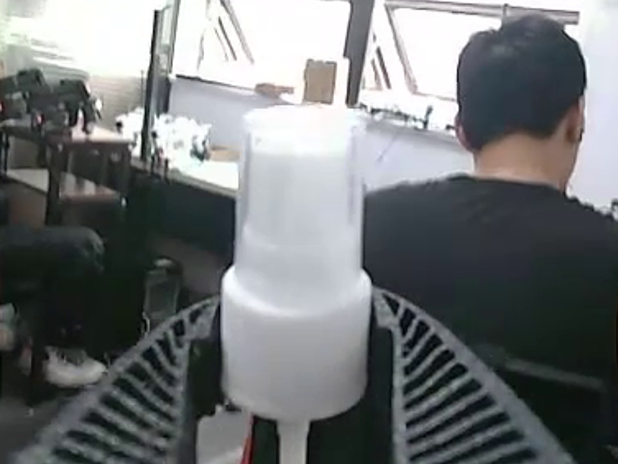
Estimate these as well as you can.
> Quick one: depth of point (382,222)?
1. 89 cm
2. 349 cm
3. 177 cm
1
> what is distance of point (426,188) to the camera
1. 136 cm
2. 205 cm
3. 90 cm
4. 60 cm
3
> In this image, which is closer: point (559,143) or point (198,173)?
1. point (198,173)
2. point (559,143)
2
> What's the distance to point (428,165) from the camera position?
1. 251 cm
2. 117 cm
1
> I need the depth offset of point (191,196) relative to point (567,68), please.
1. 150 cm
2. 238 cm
1
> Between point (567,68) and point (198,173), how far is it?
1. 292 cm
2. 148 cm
2
